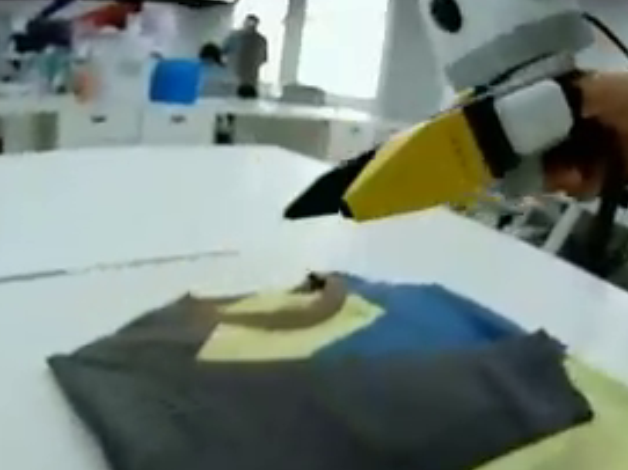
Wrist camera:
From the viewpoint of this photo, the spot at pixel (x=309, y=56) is 5.617m away.
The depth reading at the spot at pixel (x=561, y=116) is 0.158m.
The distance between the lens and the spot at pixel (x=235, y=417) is 0.229m.
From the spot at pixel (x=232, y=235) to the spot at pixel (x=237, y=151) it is 0.589m.
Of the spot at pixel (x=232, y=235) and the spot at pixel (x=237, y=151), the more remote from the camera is the spot at pixel (x=237, y=151).
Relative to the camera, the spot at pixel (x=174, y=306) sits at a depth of 0.332m.
